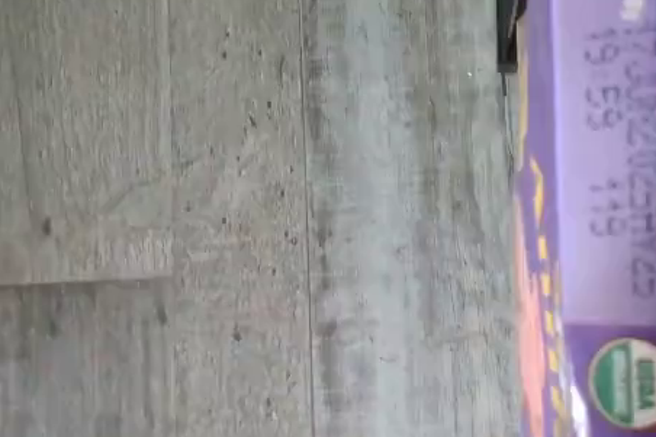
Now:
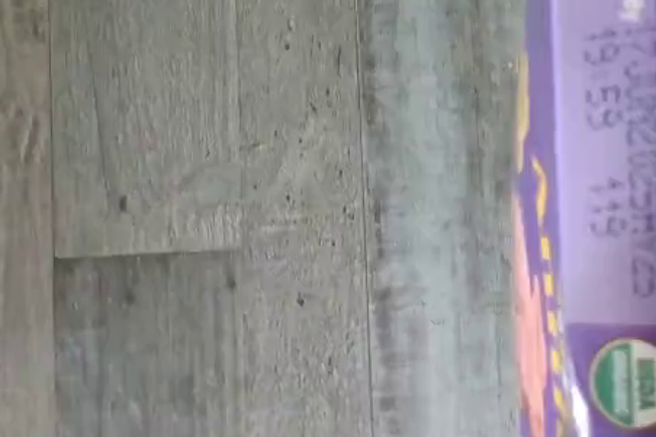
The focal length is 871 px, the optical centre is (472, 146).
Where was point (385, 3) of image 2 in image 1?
[332, 5]
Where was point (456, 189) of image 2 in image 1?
[409, 211]
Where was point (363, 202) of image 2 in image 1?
[307, 225]
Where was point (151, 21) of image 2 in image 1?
[78, 27]
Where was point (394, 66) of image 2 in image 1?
[341, 75]
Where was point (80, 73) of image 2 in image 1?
[2, 85]
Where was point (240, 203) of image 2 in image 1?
[171, 227]
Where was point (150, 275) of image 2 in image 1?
[75, 305]
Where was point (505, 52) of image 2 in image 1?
[465, 59]
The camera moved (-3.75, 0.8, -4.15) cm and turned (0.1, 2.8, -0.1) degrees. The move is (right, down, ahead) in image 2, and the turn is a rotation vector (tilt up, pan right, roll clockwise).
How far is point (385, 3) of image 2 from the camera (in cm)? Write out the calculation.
In image 1: (332, 5)
Lens distortion: small
With the camera's turn undone = (332, 5) rotated by (-0.1, -2.8, 0.1) degrees = (288, 5)
Shift in x = 288 - 385 = -97 px
Pixels from centre = 288 - 472 = -184 px
Depth = (focal length * move right - pixels from centre * move ahead) / shift = (871 * (-3.75) - (-184) * (-4.15)) / (-97) = (-3266.25 - 763.6) / (-97) = -4029.85 / (-97) = 41.5 cm
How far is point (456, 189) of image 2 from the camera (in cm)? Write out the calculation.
In image 1: (409, 211)
Lens distortion: small
With the camera's turn undone = (409, 211) rotated by (-0.1, -2.8, 0.1) degrees = (366, 213)
Shift in x = 366 - 456 = -90 px
Pixels from centre = 366 - 472 = -106 px
Depth = (focal length * move right - pixels from centre * move ahead) / shift = (871 * (-3.75) - (-106) * (-4.15)) / (-90) = (-3266.25 - 439.9) / (-90) = -3706.15 / (-90) = 41.2 cm
